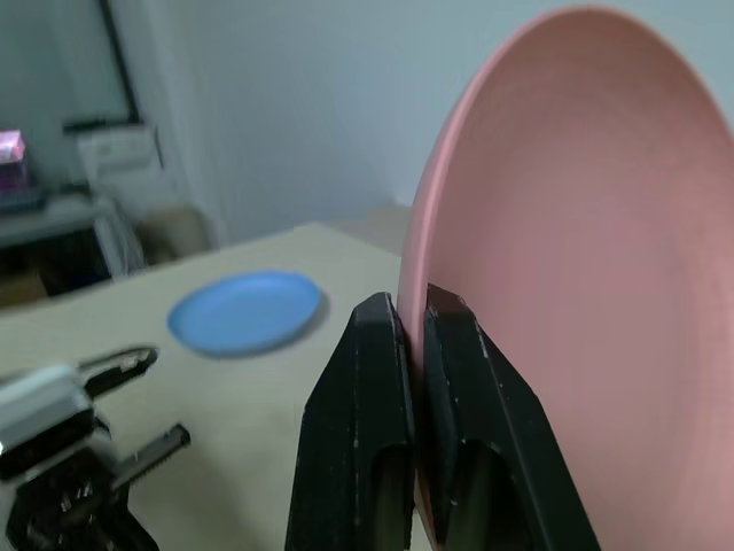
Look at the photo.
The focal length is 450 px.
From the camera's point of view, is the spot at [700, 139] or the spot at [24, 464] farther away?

the spot at [24, 464]

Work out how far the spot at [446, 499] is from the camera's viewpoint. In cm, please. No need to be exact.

~6 centimeters

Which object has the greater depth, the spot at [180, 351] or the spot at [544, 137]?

the spot at [180, 351]

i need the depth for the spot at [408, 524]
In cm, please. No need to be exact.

~6 centimeters

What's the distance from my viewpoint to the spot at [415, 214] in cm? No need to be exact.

~8 centimeters

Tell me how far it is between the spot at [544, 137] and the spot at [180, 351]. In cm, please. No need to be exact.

~50 centimeters

